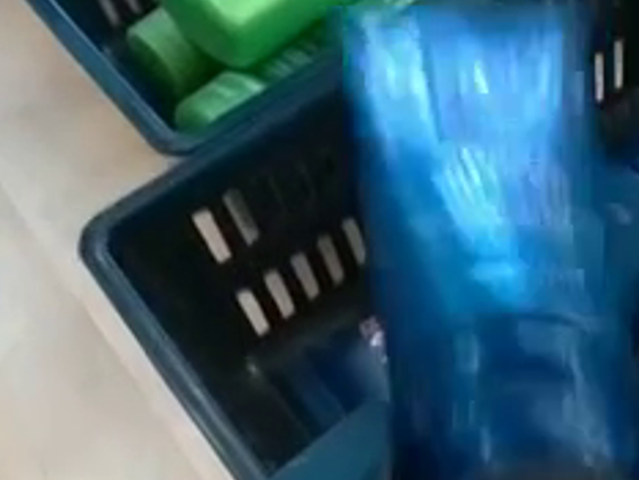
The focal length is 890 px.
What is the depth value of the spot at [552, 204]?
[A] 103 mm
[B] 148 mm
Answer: [A]
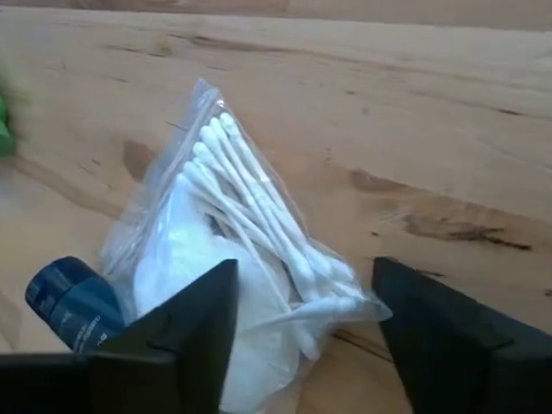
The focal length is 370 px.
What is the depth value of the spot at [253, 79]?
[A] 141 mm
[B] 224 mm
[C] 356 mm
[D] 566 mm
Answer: [A]
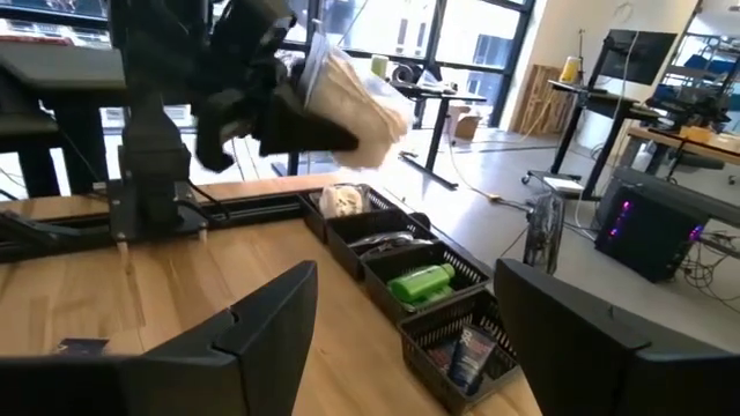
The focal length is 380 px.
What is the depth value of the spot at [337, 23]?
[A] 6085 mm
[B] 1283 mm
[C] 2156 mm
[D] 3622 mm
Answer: [D]
